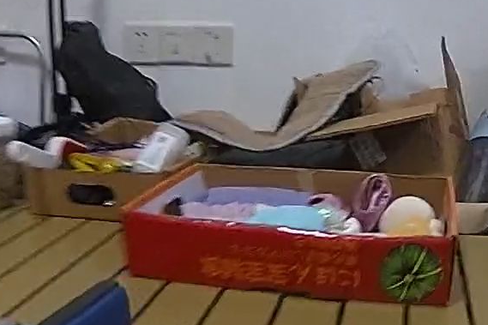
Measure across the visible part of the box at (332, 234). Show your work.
True span ≈ 32.0 cm
Opposite edges: (123, 223), (455, 241)
Span in pixels = √((455 - 123)² + (241 - 223)²) = 332 px
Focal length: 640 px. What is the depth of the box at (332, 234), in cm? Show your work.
Depth = focal length · true span / span in pixels = 640 · 32.0 / 332 = 61.7 cm
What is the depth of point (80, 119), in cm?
116.3
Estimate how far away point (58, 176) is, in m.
0.796
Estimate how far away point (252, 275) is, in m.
0.599
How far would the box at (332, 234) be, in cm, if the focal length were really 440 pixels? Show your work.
Depth = focal length · true span / span in pixels = 440 · 32.0 / 332 = 42.4 cm
